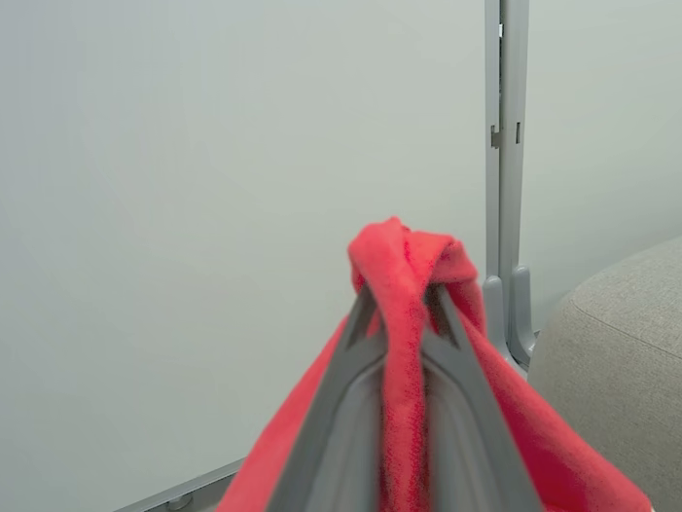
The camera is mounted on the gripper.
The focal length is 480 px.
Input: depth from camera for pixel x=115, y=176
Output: 507 mm
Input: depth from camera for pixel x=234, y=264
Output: 592 mm
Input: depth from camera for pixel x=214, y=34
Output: 499 mm
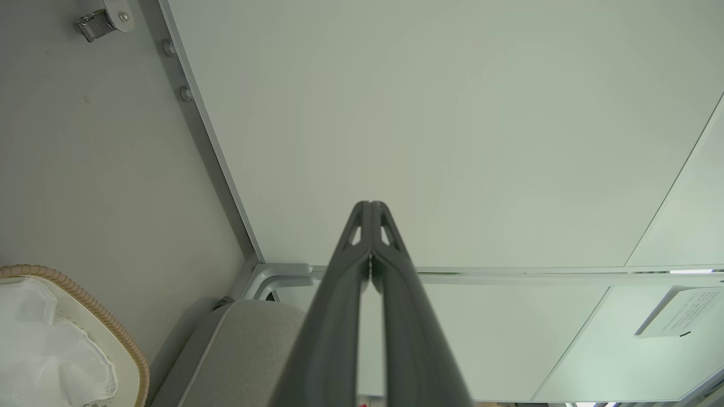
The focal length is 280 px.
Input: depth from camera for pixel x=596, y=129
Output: 533 mm
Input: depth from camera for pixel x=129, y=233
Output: 496 mm
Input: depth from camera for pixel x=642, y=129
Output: 520 mm
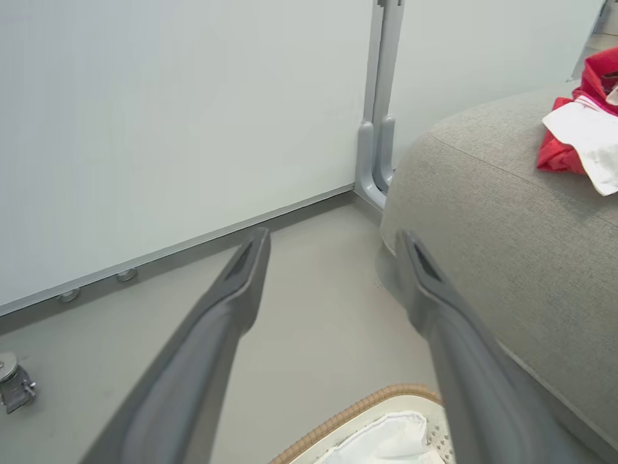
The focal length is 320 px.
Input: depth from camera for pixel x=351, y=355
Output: 513 mm
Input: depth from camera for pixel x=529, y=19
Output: 761 mm
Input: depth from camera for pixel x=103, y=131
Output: 435 mm
